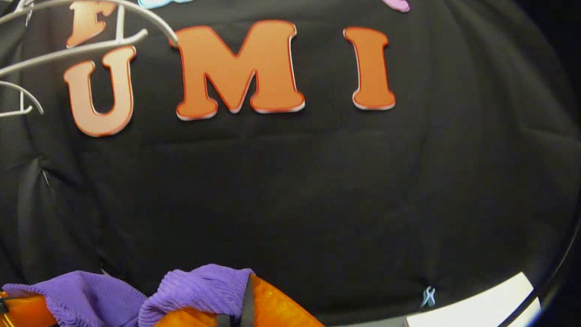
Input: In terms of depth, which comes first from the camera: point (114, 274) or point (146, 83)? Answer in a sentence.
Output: Between point (114, 274) and point (146, 83), the one that comes first in depth is point (146, 83).
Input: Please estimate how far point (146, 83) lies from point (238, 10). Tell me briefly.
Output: As the crow flies, point (146, 83) to point (238, 10) is 390 mm.
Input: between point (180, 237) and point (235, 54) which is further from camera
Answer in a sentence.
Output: Of point (180, 237) and point (235, 54), the one with the larger depth is point (180, 237).
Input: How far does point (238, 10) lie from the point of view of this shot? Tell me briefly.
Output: Point (238, 10) lies at roughly 583 mm from the camera.
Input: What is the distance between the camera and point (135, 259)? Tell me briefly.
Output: The picture puts point (135, 259) at a depth of 721 mm.
